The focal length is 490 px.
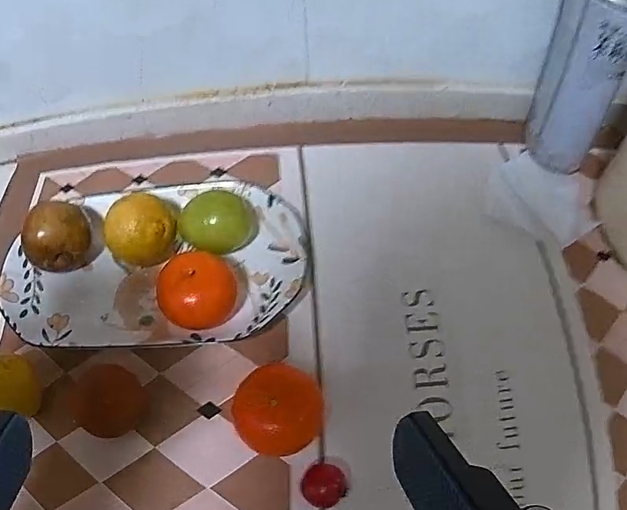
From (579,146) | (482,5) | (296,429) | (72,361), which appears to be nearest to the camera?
(296,429)

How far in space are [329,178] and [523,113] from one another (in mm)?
263

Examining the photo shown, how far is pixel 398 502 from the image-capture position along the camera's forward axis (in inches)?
12.56

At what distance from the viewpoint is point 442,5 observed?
42.3 cm

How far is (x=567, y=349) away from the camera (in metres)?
0.386

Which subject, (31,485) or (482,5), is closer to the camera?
(31,485)

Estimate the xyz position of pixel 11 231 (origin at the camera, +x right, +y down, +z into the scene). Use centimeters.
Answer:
(-31.6, -2.8, 44.3)

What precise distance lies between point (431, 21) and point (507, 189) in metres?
0.180

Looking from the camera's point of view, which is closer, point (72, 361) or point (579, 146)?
point (72, 361)

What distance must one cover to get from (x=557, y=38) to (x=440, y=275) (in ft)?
0.892

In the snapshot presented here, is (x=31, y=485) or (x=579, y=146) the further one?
(x=579, y=146)

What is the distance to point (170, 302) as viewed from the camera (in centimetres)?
34.9

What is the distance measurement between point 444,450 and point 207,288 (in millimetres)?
279

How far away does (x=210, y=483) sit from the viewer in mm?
322

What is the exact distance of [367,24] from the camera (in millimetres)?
438

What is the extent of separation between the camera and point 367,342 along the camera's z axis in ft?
1.273

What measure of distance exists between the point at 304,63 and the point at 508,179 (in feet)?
0.783

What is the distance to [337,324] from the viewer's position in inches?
15.58

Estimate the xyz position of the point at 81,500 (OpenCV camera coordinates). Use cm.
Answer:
(-16.9, 18.8, 30.5)

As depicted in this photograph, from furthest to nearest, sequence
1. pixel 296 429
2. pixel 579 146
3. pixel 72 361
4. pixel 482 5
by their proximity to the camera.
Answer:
pixel 579 146
pixel 482 5
pixel 72 361
pixel 296 429

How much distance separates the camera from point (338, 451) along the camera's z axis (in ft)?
1.111

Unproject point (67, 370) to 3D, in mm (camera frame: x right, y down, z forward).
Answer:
(-204, 97, 363)

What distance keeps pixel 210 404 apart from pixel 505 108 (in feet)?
1.483
